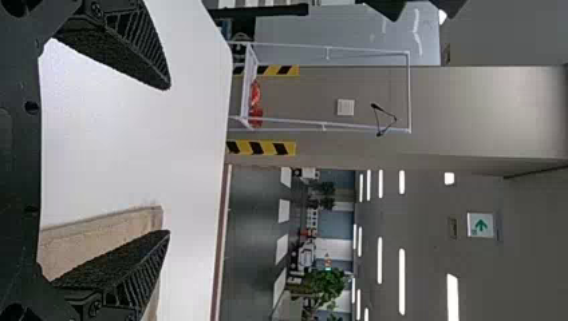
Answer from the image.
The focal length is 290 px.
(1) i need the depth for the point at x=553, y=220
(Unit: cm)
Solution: 211.1
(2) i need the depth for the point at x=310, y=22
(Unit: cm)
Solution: 240.4
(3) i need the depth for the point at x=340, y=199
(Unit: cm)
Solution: 1076.4
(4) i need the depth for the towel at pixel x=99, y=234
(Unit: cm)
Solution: 29.9
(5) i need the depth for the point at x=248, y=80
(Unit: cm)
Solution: 202.1
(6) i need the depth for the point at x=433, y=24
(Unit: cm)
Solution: 225.4
